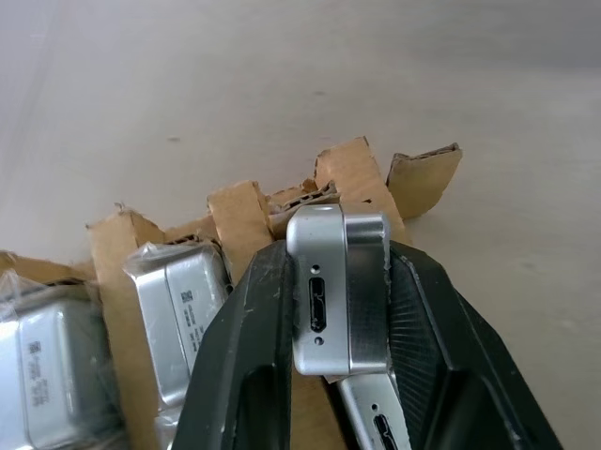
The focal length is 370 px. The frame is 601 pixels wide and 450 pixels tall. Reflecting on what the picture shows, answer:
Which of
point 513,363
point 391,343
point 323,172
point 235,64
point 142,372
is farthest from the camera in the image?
point 235,64

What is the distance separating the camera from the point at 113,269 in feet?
0.390

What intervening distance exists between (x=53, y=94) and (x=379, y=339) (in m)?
0.211

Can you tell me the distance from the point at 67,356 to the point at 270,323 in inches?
2.86

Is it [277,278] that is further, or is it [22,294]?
[22,294]

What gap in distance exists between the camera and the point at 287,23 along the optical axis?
0.655 ft

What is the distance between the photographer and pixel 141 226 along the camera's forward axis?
0.421ft

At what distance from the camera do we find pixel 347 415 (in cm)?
10.1

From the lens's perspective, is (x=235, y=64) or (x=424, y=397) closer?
(x=424, y=397)

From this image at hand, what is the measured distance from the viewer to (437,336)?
6.2cm

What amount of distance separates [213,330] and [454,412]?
4.3cm

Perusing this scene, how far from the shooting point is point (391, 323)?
0.084 metres

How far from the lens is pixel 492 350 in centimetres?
6.1

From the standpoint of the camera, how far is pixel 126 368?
10.8 cm

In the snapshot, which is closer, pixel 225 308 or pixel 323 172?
pixel 225 308

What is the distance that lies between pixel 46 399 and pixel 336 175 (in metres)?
0.107

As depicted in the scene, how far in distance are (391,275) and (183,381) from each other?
0.064m

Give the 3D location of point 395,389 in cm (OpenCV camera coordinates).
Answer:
(2.4, 4.0, 9.2)

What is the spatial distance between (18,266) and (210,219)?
0.208ft

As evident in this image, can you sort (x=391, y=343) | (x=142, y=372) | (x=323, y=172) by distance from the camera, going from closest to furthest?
(x=391, y=343) < (x=142, y=372) < (x=323, y=172)

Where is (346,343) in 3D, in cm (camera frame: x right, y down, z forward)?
(1.0, 2.6, 8.5)

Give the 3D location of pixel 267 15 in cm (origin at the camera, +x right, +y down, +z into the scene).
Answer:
(-1.8, -11.8, 20.2)

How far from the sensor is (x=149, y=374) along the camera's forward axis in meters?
0.106
